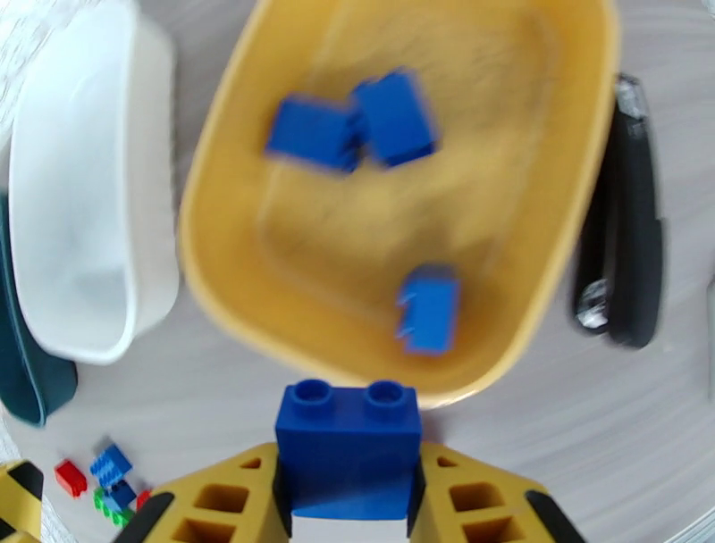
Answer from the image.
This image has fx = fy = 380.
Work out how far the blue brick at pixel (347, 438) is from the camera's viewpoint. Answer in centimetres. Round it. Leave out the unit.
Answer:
7
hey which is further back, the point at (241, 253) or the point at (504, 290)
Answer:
point at (241, 253)
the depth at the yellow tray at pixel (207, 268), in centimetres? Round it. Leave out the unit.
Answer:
17
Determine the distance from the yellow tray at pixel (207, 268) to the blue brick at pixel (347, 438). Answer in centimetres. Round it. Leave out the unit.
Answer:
12
